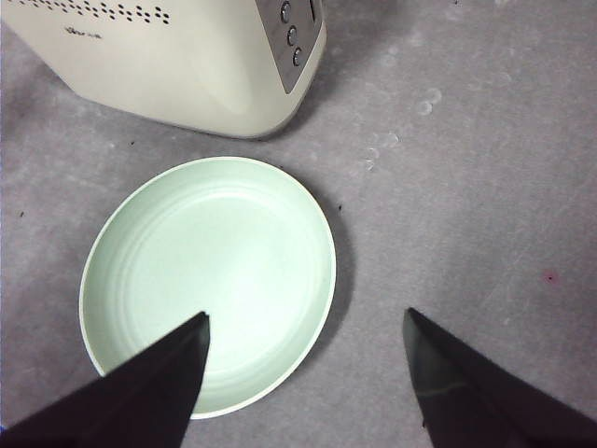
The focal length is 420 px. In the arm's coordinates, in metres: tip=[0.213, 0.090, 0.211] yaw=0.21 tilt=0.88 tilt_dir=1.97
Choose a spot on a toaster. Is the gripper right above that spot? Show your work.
Toaster: pixel (225, 67)
Where the gripper would land: (367, 393)
Offset right in the picture ≈ -0.074 m
Offset up in the picture ≈ 0.197 m
Picture right, in the arm's axes = (cos(yaw), sin(yaw)) = (cos(0.21), sin(0.21)) = (0.978, 0.208)
Picture up, in the arm's axes = (-sin(yaw), cos(yaw)) = (-0.208, 0.978)
Move = offset right × picture right + offset up × picture up = -0.074 × (0.978, 0.208) + 0.197 × (-0.208, 0.978) = (-0.113, 0.177) m
Target = tip + move = (0.213, 0.090) + (-0.113, 0.177) = (0.100, 0.267) m
Distance to move = √((-0.113)² + 0.177²) = 0.210 m
Lined up (within 0.02 m)? 0.210 ≥ 0.02, so no
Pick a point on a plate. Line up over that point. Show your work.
Plate: pixel (222, 237)
Where the gripper would land: (367, 393)
Offset right in the picture ≈ -0.110 m
Offset up in the picture ≈ 0.121 m
Picture right, in the arm's axes = (cos(yaw), sin(yaw)) = (cos(0.21), sin(0.21)) = (0.978, 0.208)
Picture up, in the arm's axes = (-sin(yaw), cos(yaw)) = (-0.208, 0.978)
Move = offset right × picture right + offset up × picture up = -0.110 × (0.978, 0.208) + 0.121 × (-0.208, 0.978) = (-0.133, 0.095) m
Target = tip + move = (0.213, 0.090) + (-0.133, 0.095) = (0.080, 0.185) m
Distance to move = √((-0.133)² + 0.095²) = 0.163 m
Lined up to begin with (within 0.02 m)? 0.163 ≥ 0.02, so no
